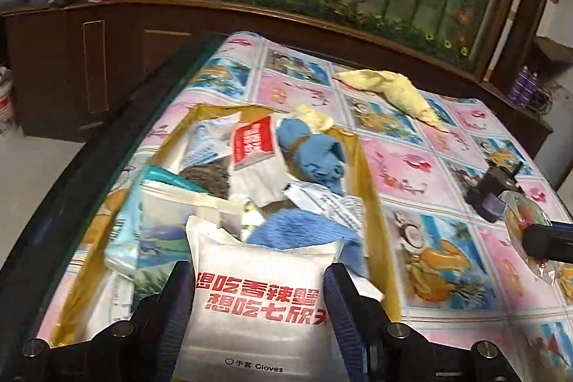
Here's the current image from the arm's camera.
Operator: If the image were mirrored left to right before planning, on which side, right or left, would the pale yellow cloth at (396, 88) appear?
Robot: Left.
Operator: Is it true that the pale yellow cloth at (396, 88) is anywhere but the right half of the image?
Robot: No.
